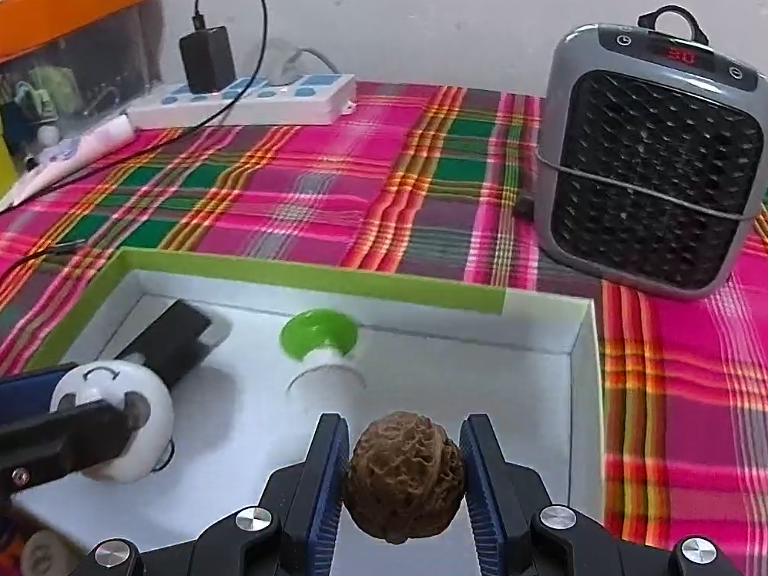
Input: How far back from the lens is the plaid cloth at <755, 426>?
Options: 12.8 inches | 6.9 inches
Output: 6.9 inches
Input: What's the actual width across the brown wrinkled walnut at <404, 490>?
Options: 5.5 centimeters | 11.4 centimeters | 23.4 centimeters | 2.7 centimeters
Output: 2.7 centimeters
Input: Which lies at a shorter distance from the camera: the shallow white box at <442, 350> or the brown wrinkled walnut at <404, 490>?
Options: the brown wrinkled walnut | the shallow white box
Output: the brown wrinkled walnut
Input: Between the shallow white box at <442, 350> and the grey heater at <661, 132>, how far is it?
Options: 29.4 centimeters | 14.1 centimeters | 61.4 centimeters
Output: 14.1 centimeters
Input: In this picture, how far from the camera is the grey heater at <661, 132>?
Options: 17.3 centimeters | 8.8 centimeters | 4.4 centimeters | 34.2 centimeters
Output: 17.3 centimeters
